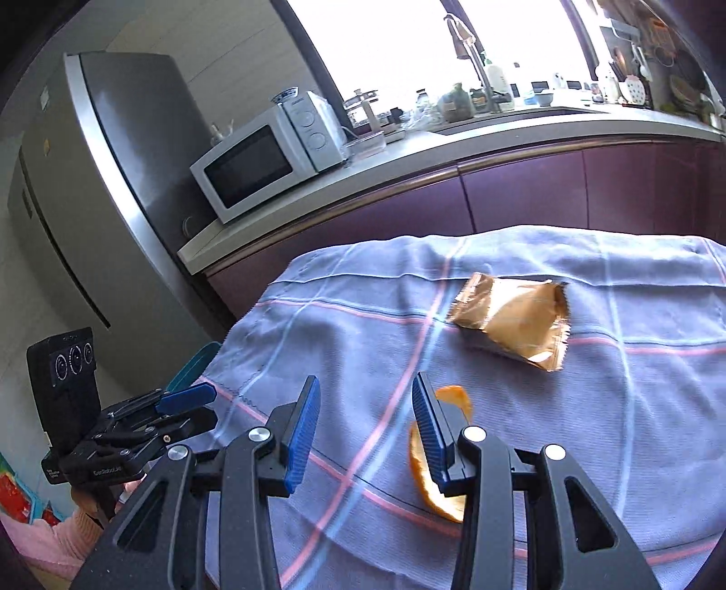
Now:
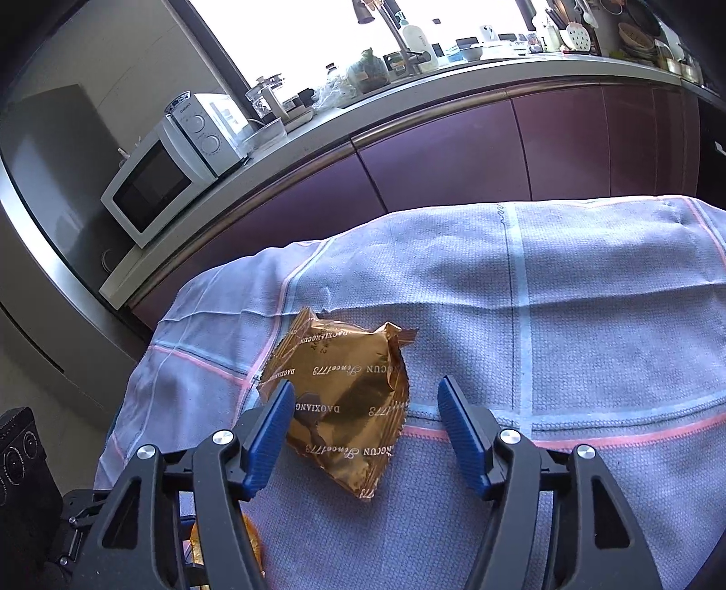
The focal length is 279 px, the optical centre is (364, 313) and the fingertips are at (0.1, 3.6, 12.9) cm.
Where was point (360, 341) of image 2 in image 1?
[540, 286]
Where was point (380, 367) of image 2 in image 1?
[555, 298]
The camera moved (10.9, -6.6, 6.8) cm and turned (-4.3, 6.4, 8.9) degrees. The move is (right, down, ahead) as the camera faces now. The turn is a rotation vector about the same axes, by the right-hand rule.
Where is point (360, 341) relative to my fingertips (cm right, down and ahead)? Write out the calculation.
Same point in image 1: (540, 286)
Lens distortion: too large to triangulate
Depth by eye: about 12.5 cm
Right of the camera = (x - centre x) * depth / focal length = (360 - 364) * 12.5 / 279 = -0.2 cm
Down from the camera = (y - centre y) * depth / focal length = (341 - 313) * 12.5 / 279 = 1.3 cm
From the fingertips = (right, down, depth) - fingertips = (-0.2, 1.3, 12.5) - (0.1, 3.6, 12.9) = (-0.3, -2.3, -0.4) cm
Between the fingers? no
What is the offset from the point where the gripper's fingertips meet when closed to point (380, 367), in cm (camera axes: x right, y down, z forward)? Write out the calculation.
Same point in image 1: (555, 298)
Lens distortion: too large to triangulate
Depth by eye: about 11.7 cm
Right of the camera = (x - centre x) * depth / focal length = (380 - 364) * 11.7 / 279 = 0.7 cm
Down from the camera = (y - centre y) * depth / focal length = (367 - 313) * 11.7 / 279 = 2.3 cm
From the fingertips = (right, down, depth) - fingertips = (0.7, 2.3, 11.7) - (0.1, 3.6, 12.9) = (0.6, -1.3, -1.2) cm
Between the fingers? maybe
